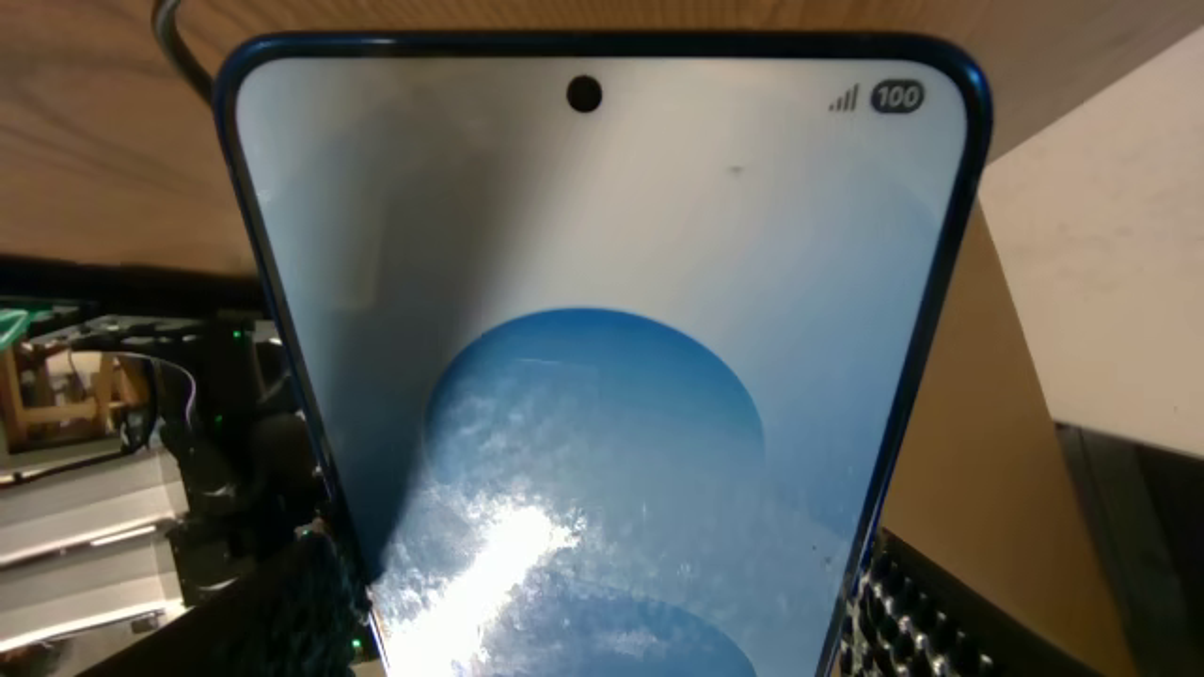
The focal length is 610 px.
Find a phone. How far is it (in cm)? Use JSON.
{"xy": [604, 232], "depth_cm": 6.6}
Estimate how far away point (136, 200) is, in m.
0.285
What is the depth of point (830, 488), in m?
0.079
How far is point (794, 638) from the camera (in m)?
0.090
